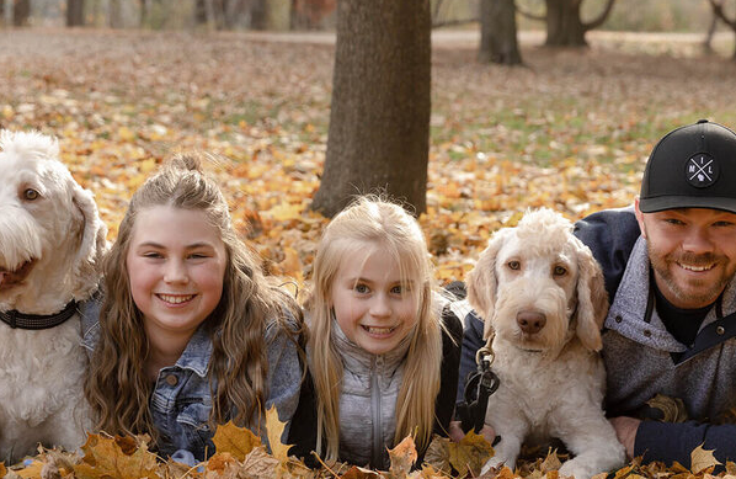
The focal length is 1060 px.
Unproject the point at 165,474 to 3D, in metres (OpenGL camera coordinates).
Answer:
(-0.66, -0.77, -3.42)

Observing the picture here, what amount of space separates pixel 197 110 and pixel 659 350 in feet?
32.5

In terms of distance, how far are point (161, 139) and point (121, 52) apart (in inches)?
391

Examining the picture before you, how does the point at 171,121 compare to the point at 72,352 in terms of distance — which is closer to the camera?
the point at 72,352

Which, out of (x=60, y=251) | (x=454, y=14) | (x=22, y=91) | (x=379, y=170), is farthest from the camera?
(x=454, y=14)

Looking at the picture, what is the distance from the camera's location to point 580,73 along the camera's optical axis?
2227cm

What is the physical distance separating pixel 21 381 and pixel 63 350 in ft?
0.58

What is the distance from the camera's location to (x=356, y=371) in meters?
3.85

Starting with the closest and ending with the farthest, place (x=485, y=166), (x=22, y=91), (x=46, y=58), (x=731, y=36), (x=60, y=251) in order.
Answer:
1. (x=60, y=251)
2. (x=485, y=166)
3. (x=22, y=91)
4. (x=46, y=58)
5. (x=731, y=36)

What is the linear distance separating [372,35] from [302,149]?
4.10 meters

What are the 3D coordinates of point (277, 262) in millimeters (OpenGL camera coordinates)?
(-527, -135, -6125)

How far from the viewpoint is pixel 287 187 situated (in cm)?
838

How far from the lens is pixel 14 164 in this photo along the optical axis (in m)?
3.39

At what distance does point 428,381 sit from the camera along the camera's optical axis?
380cm

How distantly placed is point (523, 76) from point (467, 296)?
17134 mm

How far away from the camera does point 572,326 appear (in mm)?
3865

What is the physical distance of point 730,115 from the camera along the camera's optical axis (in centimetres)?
1735

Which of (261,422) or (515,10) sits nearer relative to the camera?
(261,422)

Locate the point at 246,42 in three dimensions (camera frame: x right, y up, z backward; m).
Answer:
(-2.88, 4.65, -24.96)

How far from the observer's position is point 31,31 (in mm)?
25130

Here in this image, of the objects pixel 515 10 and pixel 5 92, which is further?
pixel 515 10

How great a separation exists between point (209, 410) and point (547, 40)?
25.2m

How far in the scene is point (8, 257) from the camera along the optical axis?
3258mm
